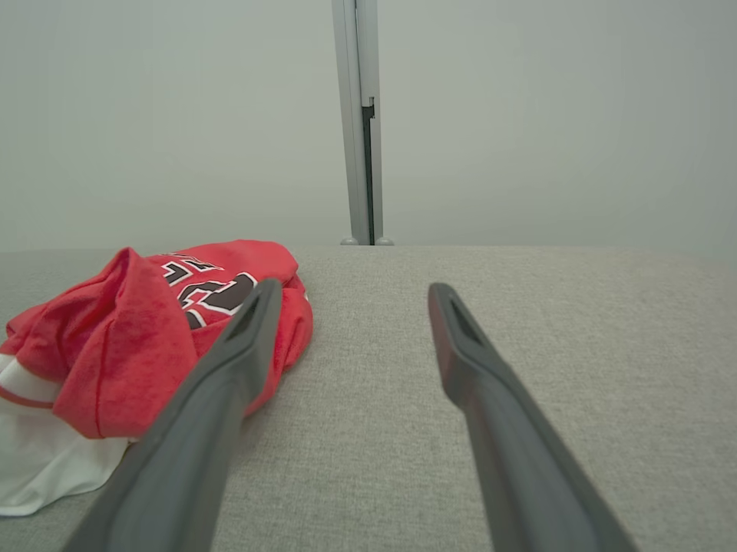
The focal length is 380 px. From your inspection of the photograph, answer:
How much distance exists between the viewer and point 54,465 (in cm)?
18.5

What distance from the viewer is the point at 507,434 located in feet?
0.22

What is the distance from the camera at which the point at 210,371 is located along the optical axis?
0.243 feet

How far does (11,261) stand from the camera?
473mm

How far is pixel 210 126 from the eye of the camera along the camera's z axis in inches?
26.68

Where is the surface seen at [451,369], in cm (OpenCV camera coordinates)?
(1.9, 2.1, 8.5)

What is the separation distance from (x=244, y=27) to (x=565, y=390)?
0.68 meters

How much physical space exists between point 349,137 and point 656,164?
515 mm

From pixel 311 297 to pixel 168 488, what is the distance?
28.5cm

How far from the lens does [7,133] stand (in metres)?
0.73

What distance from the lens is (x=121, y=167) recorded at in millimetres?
743

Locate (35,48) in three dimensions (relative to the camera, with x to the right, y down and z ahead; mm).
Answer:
(-615, -421, 640)

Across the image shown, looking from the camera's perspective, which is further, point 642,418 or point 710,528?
point 642,418

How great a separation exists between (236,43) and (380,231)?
40.9 cm

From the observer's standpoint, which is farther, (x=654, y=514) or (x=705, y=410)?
(x=705, y=410)

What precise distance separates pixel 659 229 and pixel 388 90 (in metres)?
0.54

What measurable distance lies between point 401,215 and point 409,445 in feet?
1.82

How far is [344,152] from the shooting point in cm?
67.4

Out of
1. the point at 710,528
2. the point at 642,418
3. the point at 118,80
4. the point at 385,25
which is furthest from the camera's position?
the point at 118,80

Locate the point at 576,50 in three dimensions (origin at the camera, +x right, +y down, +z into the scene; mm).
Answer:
(310, -336, 548)

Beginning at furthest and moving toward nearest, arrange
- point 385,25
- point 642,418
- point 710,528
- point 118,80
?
point 118,80, point 385,25, point 642,418, point 710,528

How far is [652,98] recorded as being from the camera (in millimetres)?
566

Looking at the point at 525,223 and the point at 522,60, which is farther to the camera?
the point at 525,223
